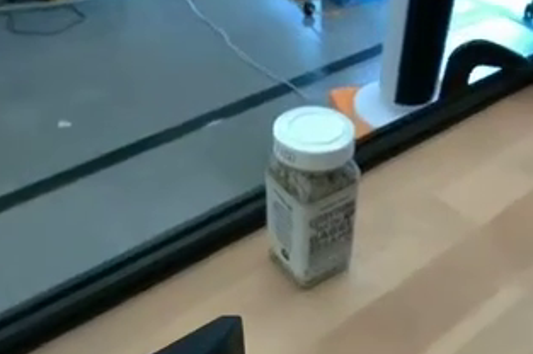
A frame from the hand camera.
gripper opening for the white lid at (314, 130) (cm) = 4.2
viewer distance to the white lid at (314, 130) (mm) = 299
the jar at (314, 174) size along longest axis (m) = 0.112
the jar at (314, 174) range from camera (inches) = 11.8
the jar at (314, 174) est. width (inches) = 2.1
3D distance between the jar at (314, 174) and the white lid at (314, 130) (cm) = 2.4
